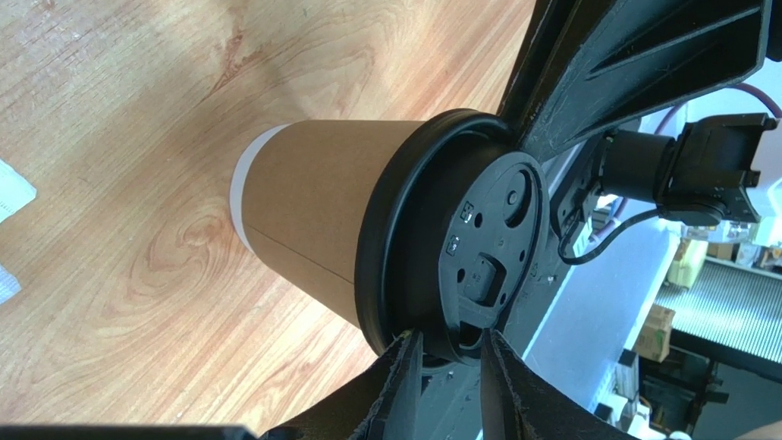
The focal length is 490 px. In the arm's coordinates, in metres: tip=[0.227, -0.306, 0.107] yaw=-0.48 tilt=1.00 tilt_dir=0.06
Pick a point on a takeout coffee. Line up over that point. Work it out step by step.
Takeout coffee: at (312, 244)
Going straight down, the gripper lands at: (448, 340)
Error right in the picture ≈ -0.011 m
Error up in the picture ≈ 0.024 m
Picture right, in the arm's axes = (cos(yaw), sin(yaw)) = (cos(-0.48), sin(-0.48)) = (0.887, -0.462)
Picture up, in the arm's axes = (-sin(yaw), cos(yaw)) = (0.462, 0.887)
Move = error right × picture right + error up × picture up = -0.011 × (0.887, -0.462) + 0.024 × (0.462, 0.887) = (0.001, 0.026) m
Target = tip + move = (0.227, -0.306) + (0.001, 0.026) = (0.228, -0.280) m
Length of the move = √(0.001² + 0.026²) = 0.026 m
Lined up already (within 0.02 m)? 0.026 ≥ 0.02, so no
